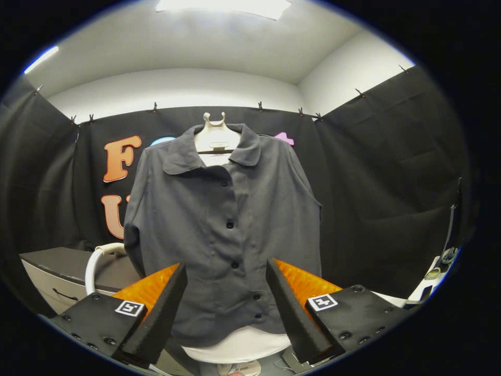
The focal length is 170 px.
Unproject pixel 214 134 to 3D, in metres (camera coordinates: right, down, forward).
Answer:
(-0.091, -0.164, 0.430)

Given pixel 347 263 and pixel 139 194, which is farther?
pixel 347 263

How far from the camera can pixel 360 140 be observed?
39.96 inches

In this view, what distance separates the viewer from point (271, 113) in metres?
1.214

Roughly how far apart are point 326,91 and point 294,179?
6.033ft

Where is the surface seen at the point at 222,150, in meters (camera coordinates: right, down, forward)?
(-0.067, -0.106, 0.408)

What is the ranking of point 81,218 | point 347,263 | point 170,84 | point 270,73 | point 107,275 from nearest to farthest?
point 107,275
point 81,218
point 347,263
point 170,84
point 270,73

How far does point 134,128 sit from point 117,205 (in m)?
0.634

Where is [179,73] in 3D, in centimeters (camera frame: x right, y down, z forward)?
(-68.8, -144.5, 131.2)

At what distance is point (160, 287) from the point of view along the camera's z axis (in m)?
0.085

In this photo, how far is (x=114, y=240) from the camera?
0.769m

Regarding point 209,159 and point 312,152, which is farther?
point 312,152

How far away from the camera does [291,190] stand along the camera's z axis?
1.330ft

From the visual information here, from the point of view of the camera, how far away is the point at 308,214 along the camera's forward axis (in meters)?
0.377

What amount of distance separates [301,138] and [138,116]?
124.9cm

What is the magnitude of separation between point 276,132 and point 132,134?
102.4cm

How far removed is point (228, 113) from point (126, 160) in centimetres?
79.3

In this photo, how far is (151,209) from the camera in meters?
0.306

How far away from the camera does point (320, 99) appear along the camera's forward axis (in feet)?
5.205

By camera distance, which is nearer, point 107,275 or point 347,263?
point 107,275

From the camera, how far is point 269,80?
1754 millimetres

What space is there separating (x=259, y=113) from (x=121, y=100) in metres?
1.238

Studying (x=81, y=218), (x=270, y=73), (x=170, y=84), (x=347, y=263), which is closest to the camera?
(x=81, y=218)
